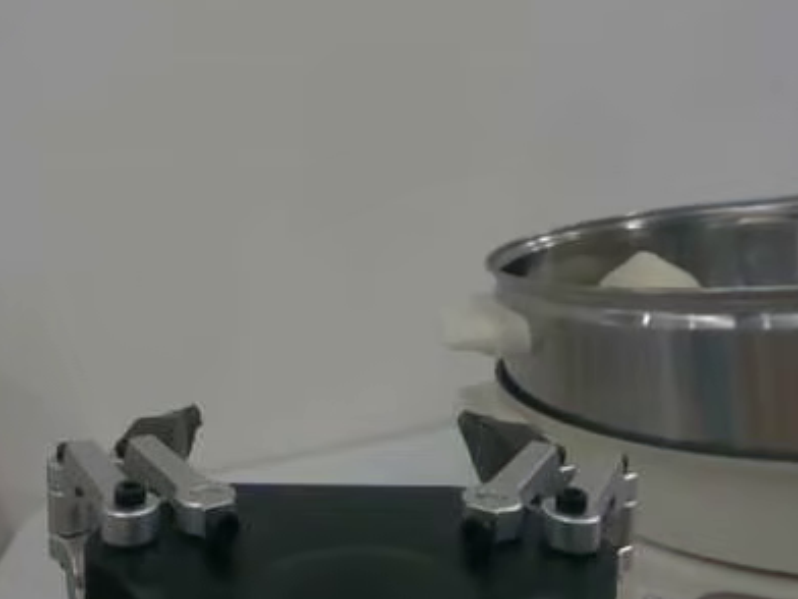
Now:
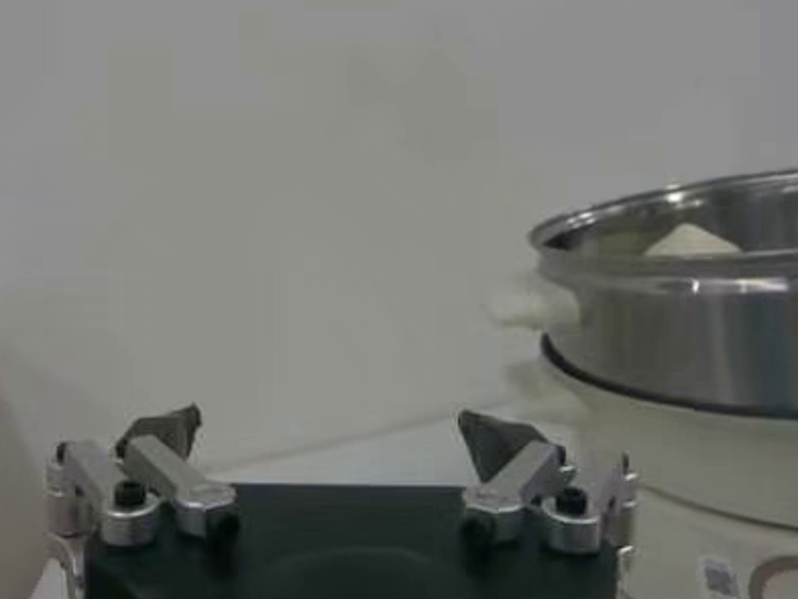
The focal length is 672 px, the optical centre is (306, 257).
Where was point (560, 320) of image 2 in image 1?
[512, 347]
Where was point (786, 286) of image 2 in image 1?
[734, 323]
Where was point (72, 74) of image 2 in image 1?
[38, 72]
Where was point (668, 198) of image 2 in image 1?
[626, 225]
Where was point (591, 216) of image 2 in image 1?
[550, 241]
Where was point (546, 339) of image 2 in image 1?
[501, 365]
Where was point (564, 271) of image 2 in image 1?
[519, 298]
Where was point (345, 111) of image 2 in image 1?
[315, 122]
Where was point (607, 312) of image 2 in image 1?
[558, 340]
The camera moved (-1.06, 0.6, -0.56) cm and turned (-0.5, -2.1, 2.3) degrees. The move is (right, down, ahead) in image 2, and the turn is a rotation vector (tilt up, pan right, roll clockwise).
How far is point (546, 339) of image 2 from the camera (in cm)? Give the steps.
Match in image 1: (501, 365)
Lens distortion: small
Corrected for the turn = (501, 365) rotated by (0.5, 2.1, -2.3) degrees = (532, 352)
Disparity in x = 532 − 546 = -14 px
Pixels from centre = 532 − 306 = 226 px
Depth = (focal length × move right − pixels from centre × move ahead) / disparity = (672 × (-1.06) − 226 × (-0.56)) / (-14) = (-712.32 − (-126.56)) / (-14) = -585.76 / (-14) = 41.8 cm
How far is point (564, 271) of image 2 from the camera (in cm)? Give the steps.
Match in image 1: (519, 298)
Lens distortion: small
Corrected for the turn = (519, 298) rotated by (0.5, 2.1, -2.3) degrees = (548, 283)
Disparity in x = 548 − 564 = -16 px
Pixels from centre = 548 − 306 = 242 px
Depth = (focal length × move right − pixels from centre × move ahead) / disparity = (672 × (-1.06) − 242 × (-0.56)) / (-16) = (-712.32 − (-135.52)) / (-16) = -576.8 / (-16) = 36.0 cm
